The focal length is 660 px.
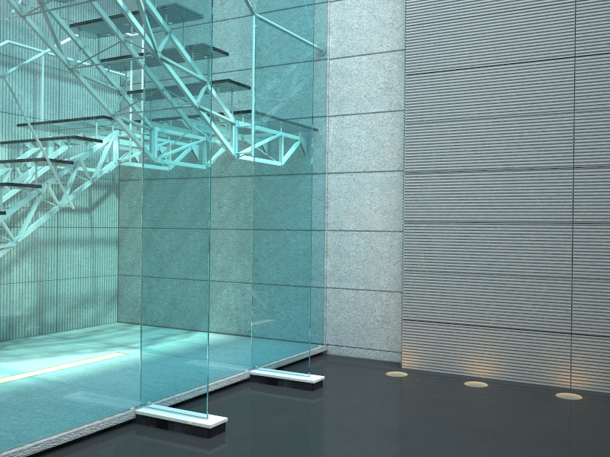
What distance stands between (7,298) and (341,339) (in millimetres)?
2655

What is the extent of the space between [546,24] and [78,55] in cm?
261

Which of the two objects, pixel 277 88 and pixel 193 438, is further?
pixel 277 88

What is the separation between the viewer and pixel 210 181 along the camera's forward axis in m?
2.82

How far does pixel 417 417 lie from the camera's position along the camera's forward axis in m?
3.11

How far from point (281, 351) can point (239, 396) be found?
1.32 ft

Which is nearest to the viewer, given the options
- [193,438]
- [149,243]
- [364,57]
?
[193,438]

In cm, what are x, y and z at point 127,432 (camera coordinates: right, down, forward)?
(-76, 88, 281)

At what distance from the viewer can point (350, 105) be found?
4.58 metres

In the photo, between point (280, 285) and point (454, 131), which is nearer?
point (280, 285)

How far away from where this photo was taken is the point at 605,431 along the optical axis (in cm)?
297

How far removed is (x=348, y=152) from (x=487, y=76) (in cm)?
107

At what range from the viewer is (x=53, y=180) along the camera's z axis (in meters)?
2.55

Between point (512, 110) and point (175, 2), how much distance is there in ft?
6.77

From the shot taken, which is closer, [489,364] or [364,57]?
[489,364]

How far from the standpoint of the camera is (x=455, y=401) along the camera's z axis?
3.42 meters

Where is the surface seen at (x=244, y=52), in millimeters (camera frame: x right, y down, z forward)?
(-344, -998, 3722)

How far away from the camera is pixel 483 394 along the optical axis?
357 centimetres

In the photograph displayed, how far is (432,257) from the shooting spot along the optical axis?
4.11 m

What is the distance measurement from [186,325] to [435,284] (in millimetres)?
1811

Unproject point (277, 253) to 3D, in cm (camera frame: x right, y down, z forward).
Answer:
(-16, 14, 375)

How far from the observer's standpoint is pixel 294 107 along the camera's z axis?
3701 millimetres

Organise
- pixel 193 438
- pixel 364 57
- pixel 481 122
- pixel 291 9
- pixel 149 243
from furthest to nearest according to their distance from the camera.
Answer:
pixel 364 57 → pixel 481 122 → pixel 291 9 → pixel 149 243 → pixel 193 438
